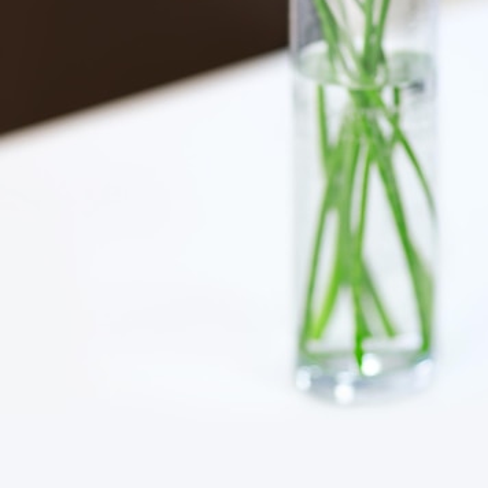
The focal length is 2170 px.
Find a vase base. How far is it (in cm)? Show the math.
Pixel: (365, 380)
Endpoints: (295, 384), (431, 374)
Size in the image = √((431 − 295)² + (384 − 374)²) = 136 px
Physical size ≈ 6.2 cm
Depth = focal length × physical size / size in the image = 2170 × 6.2 / 136 = 98.9 cm
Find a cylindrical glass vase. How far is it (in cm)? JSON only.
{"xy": [363, 162], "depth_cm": 96.8}
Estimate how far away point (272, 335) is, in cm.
104.7
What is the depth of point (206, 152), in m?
1.22
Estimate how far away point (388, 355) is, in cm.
99.2
